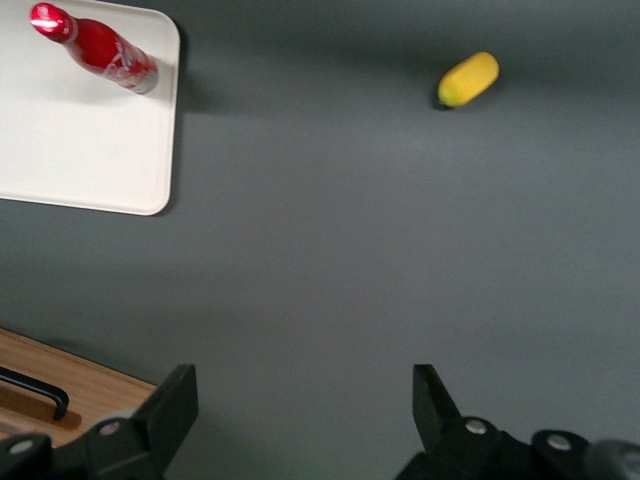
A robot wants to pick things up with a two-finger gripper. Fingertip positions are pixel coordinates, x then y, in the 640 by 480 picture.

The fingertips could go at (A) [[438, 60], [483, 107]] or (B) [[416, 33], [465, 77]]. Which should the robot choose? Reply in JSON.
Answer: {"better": "A", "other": "finger_hits_object"}

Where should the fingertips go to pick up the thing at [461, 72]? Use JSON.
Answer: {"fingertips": [[449, 62], [476, 102]]}

